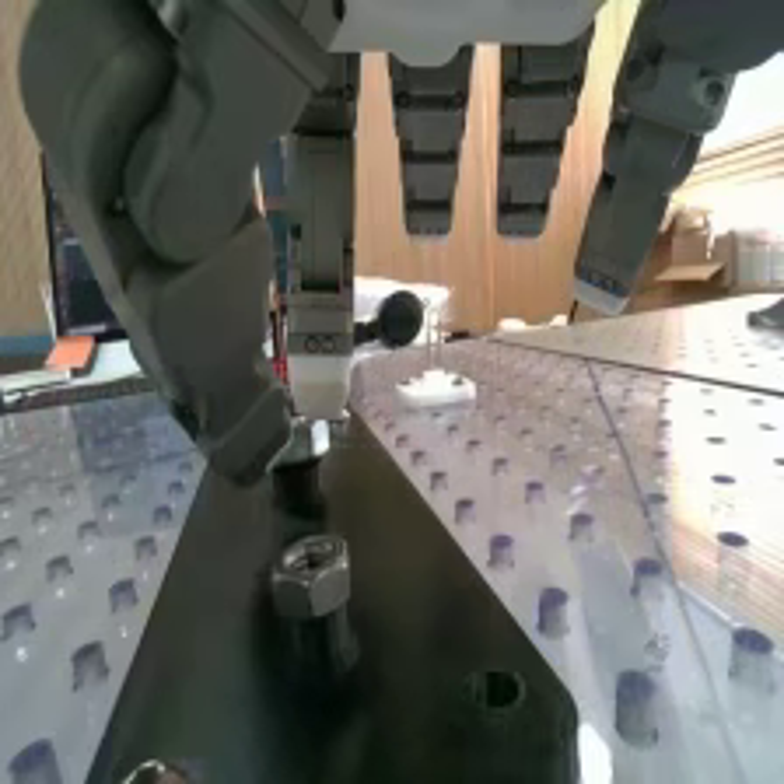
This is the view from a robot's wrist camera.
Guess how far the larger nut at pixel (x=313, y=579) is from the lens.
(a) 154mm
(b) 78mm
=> (b) 78mm
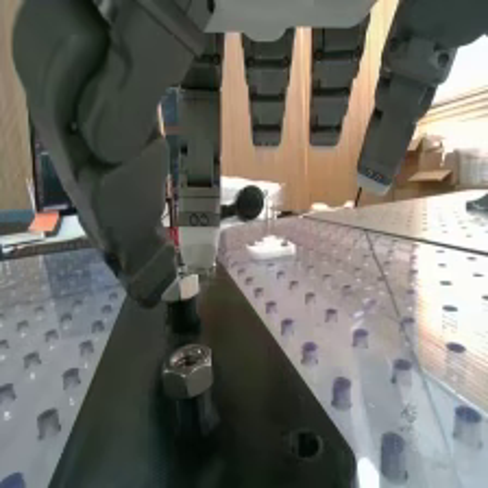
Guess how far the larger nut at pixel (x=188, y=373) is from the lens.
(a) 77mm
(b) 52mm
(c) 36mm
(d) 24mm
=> (a) 77mm
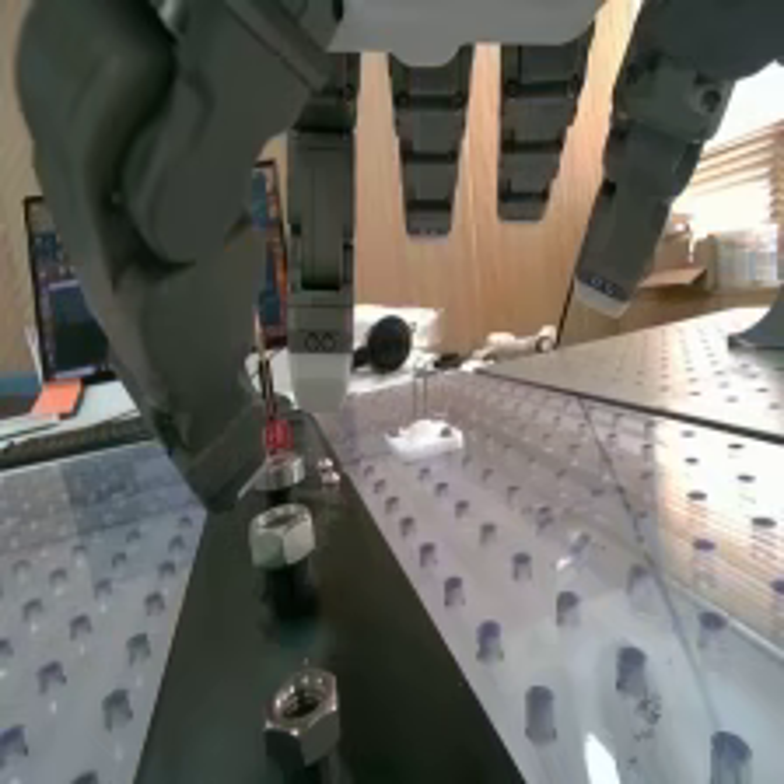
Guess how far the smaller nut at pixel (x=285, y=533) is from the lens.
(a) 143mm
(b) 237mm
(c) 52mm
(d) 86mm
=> (a) 143mm
